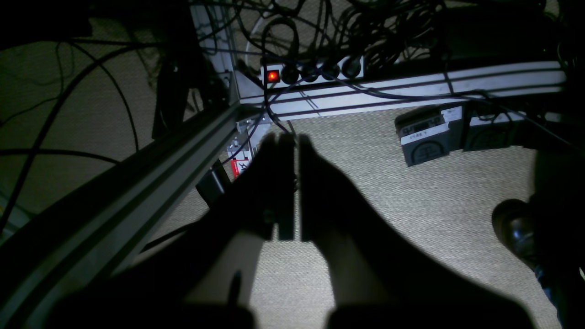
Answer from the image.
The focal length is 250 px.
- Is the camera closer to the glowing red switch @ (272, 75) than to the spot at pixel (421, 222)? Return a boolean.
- True
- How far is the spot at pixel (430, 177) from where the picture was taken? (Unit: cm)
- Around 70.0 centimetres.
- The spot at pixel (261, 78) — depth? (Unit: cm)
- Somewhere near 60.4 centimetres.
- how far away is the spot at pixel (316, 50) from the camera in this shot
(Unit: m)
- I'd say 0.578 metres.
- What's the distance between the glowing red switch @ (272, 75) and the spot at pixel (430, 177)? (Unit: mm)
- roughly 511 millimetres
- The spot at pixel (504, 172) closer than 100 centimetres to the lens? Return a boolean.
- True
